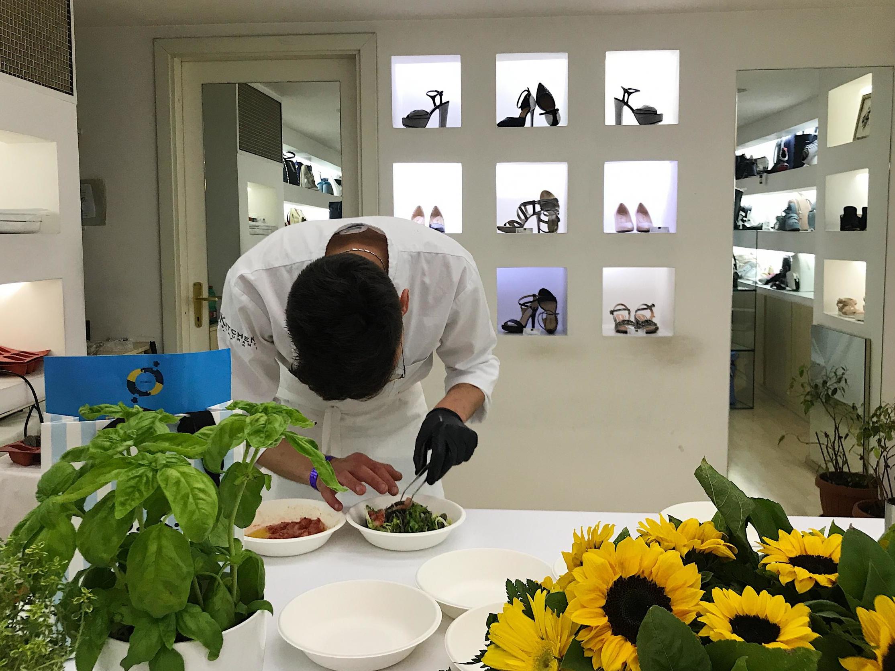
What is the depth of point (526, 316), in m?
3.30
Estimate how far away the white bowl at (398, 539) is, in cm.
124.5
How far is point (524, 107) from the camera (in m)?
3.19
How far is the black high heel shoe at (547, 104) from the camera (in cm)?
316.4
